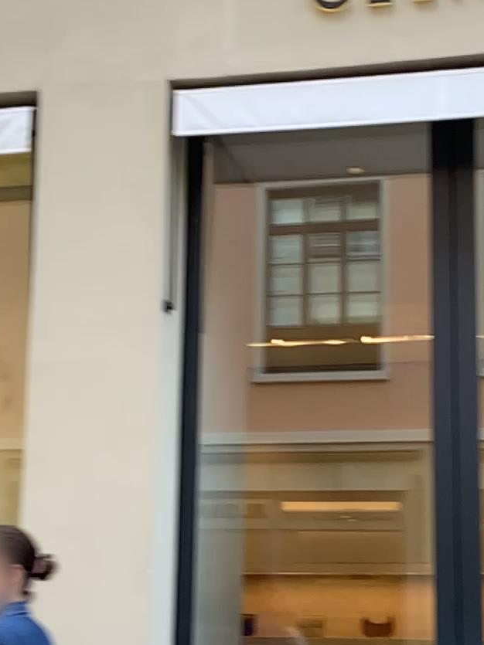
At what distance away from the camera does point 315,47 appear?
4.99 metres

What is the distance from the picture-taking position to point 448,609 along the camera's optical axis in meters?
4.56

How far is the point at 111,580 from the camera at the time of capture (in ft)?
15.1

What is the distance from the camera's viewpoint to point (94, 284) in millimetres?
4913

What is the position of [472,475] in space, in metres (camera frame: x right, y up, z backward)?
(0.88, -0.59, -4.66)

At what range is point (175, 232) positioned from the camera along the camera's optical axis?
4.95 m

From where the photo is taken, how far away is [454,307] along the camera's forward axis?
15.6 feet

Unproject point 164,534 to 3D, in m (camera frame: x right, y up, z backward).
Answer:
(-0.29, -0.79, -4.62)

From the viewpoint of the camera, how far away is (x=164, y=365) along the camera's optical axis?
15.7 ft

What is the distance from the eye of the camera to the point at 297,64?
4.93 meters

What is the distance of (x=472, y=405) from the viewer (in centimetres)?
475

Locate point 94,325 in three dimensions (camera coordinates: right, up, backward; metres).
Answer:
(-0.57, -0.01, -4.87)
